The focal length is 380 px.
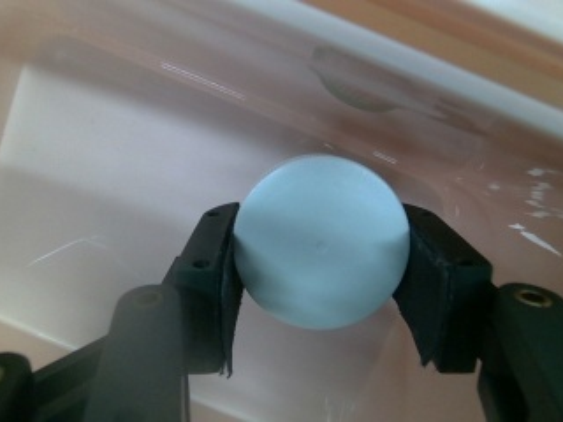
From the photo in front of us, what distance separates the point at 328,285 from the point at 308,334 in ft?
0.355

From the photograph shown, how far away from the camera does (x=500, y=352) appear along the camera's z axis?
0.068m

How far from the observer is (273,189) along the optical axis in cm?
8.7

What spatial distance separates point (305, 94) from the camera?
16.3 centimetres

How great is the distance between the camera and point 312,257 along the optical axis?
8.7 centimetres

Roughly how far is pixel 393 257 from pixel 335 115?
0.094 meters

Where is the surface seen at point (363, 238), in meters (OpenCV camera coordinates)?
(0.019, 0.006, 0.087)

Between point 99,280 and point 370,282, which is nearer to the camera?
point 370,282

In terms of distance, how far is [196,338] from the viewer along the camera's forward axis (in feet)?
0.249

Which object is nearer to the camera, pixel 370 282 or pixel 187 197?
pixel 370 282

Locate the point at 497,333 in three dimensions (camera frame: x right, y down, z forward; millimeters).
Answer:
(38, 22, 68)

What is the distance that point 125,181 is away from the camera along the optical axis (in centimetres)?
17.8

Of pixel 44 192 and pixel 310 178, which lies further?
pixel 44 192

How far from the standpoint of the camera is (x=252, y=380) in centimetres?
19.2

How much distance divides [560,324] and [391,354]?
0.137 metres

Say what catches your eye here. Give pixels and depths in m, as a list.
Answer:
- pale blue ball (321, 241): 0.087 m

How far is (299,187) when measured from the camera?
3.41 inches

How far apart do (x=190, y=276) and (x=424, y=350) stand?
51mm
